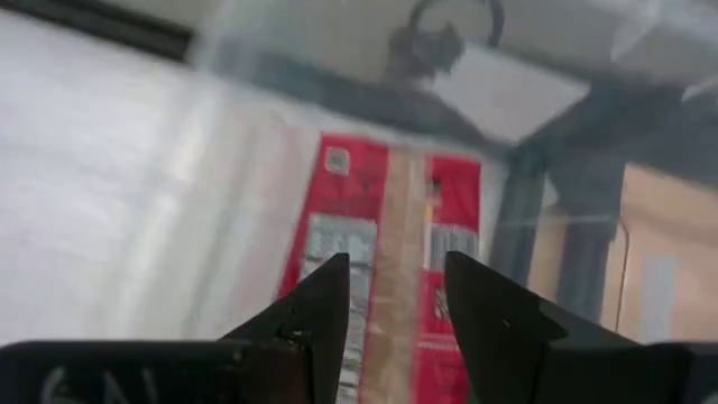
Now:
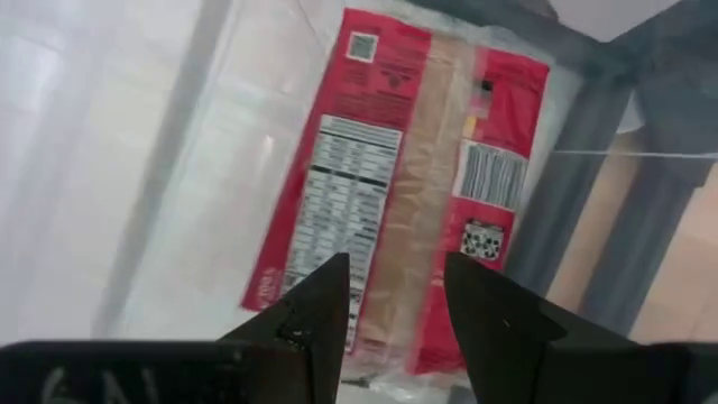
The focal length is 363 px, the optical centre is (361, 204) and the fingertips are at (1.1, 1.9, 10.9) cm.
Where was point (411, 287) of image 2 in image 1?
[400, 353]
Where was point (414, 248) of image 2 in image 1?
[398, 317]
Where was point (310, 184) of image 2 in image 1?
[306, 272]
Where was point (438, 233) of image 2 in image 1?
[416, 302]
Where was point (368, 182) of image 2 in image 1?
[354, 265]
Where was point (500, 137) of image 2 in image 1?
[453, 218]
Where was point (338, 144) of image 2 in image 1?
[326, 237]
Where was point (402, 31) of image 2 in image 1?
[367, 147]
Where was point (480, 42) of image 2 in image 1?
[426, 149]
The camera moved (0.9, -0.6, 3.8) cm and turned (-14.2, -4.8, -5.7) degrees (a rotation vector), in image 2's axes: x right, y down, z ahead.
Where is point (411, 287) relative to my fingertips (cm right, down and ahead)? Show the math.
Same point in image 1: (400, 353)
Lens distortion: small
With the camera's turn undone = (400, 353) rotated by (14.2, 4.8, 5.7) degrees = (418, 261)
Disparity in y = 261 − 287 = -26 px
Pixels from centre = 261 − 204 = 57 px
Depth = (focal length × move down − pixels from centre × move ahead) / disparity = (363 × (-0.6) − 57 × 3.8) / (-26) = (-217.8 − 216.6) / (-26) = -434.4 / (-26) = 16.7 cm
Right of the camera = (x − centre x) × depth / focal length = (411 − 361) × 16.7 / 363 = 2.3 cm
Down from the camera = (y − centre y) × depth / focal length = (287 − 204) × 16.7 / 363 = 3.8 cm
Offset = (right, down, depth) − fingertips = (2.3, 3.8, 16.7) − (1.1, 1.9, 10.9) = (1.2, 1.9, 5.8) cm
Would closing now pinch that exact spot? no
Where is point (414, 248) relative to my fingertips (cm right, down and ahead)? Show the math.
Same point in image 1: (398, 317)
Lens distortion: small
With the camera's turn undone = (398, 317) rotated by (14.2, 4.8, 5.7) degrees = (420, 229)
Disparity in y = 229 − 248 = -19 px
Pixels from centre = 229 − 204 = 25 px
Depth = (focal length × move down − pixels from centre × move ahead) / disparity = (363 × (-0.6) − 25 × 3.8) / (-19) = (-217.8 − 95) / (-19) = -312.8 / (-19) = 16.5 cm
Right of the camera = (x − centre x) × depth / focal length = (414 − 361) × 16.5 / 363 = 2.4 cm
Down from the camera = (y − centre y) × depth / focal length = (248 − 204) × 16.5 / 363 = 2.0 cm
Offset = (right, down, depth) − fingertips = (2.4, 2.0, 16.5) − (1.1, 1.9, 10.9) = (1.3, 0.1, 5.6) cm
Would closing now pinch that exact spot? no
